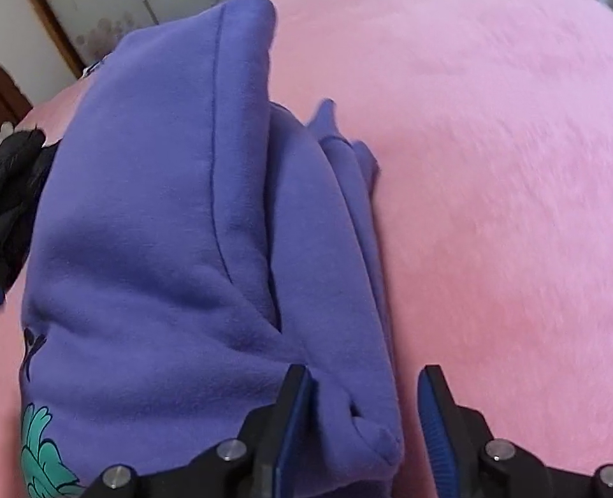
estimated depth of the pink bed @ x=586, y=218 ... 0.174 metres
estimated depth of pixel x=596, y=423 ... 0.117 metres
estimated depth of pixel x=411, y=473 ... 0.139 metres
estimated depth of pixel x=111, y=252 ... 0.149 metres
estimated depth of pixel x=610, y=408 ... 0.117 metres
estimated depth of pixel x=102, y=458 ... 0.122 metres
pixel x=414, y=467 camera distance ... 0.140 metres
